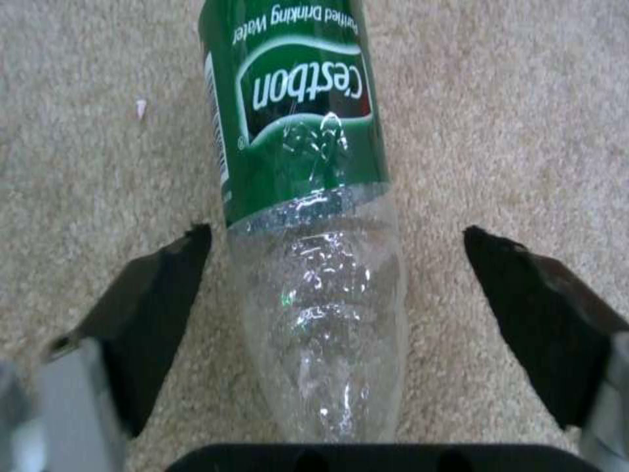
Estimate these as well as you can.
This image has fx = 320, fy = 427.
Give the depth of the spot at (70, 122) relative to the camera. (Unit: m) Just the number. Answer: 0.131
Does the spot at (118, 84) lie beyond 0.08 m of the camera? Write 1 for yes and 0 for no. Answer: 1
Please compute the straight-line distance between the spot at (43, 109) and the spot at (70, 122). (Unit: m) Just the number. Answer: 0.011
